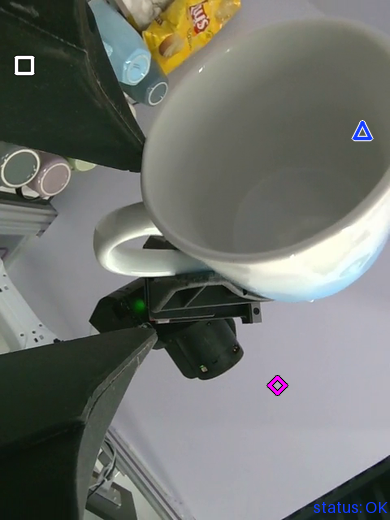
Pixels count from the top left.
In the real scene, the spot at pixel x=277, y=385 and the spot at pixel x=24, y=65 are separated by 74.2 cm, point to point.
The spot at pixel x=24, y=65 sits 7.0 cm from the camera.
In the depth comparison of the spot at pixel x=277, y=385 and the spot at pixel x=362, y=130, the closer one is the spot at pixel x=362, y=130.
